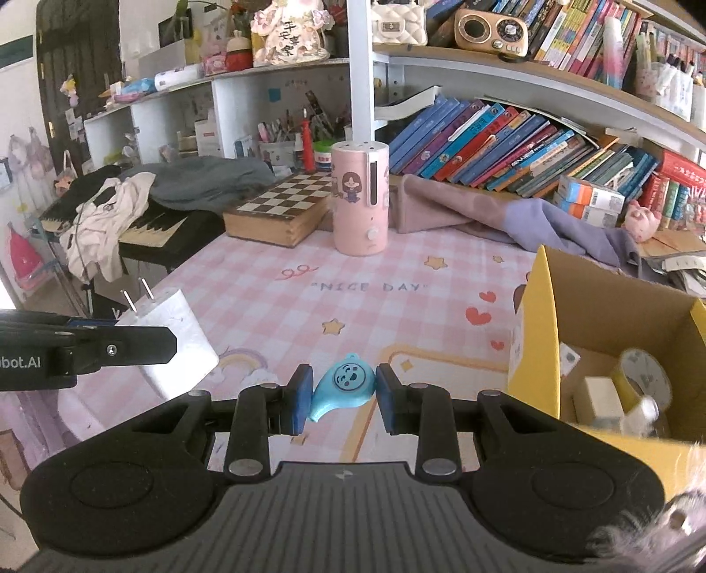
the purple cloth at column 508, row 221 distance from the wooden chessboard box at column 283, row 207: 15.1 inches
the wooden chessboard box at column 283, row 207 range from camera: 21.3 inches
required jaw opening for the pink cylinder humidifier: 3.1 inches
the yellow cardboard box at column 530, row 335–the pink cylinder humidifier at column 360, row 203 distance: 11.3 inches
